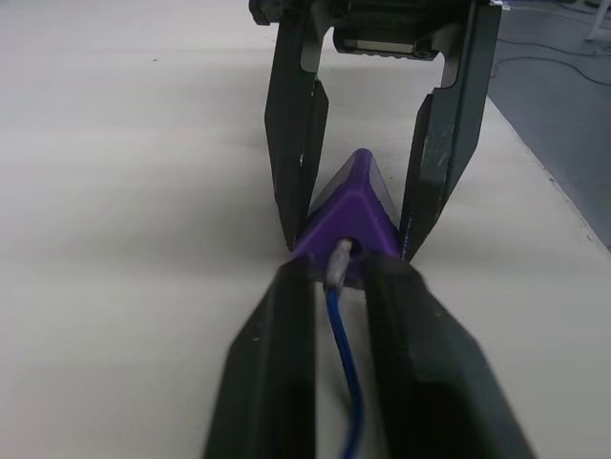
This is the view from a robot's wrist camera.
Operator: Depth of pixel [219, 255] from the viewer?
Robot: 12.0 cm
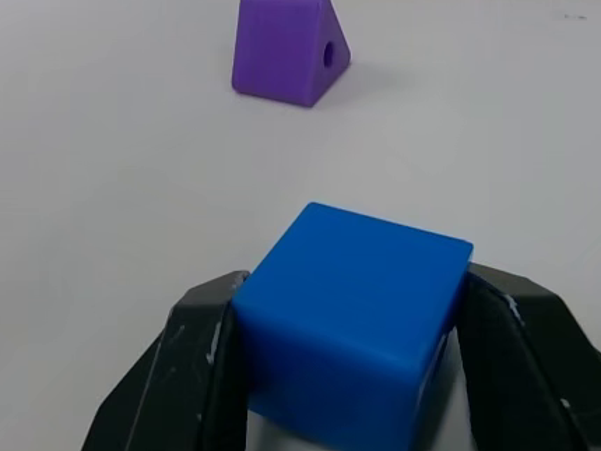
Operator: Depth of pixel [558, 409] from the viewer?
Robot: 6.0 cm
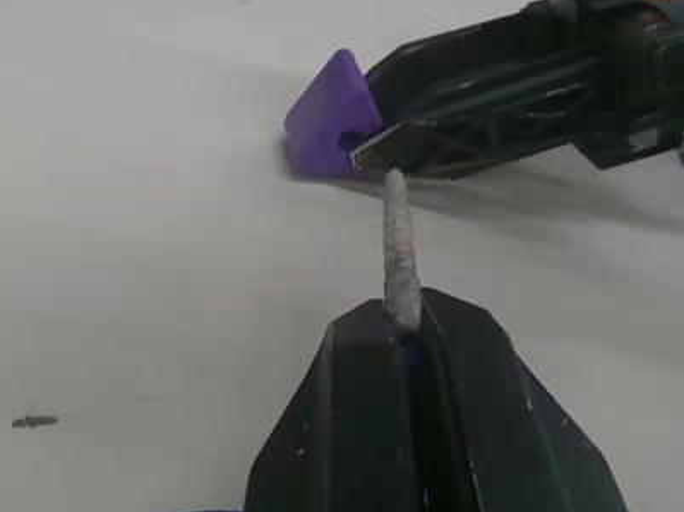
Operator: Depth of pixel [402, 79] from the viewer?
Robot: 20.4 cm
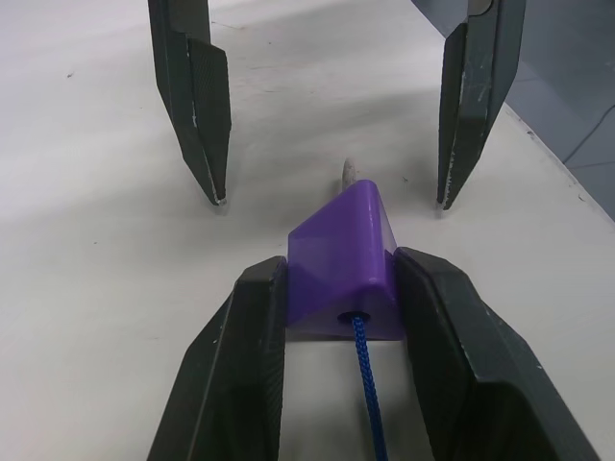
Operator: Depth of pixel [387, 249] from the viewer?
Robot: 8.8 cm
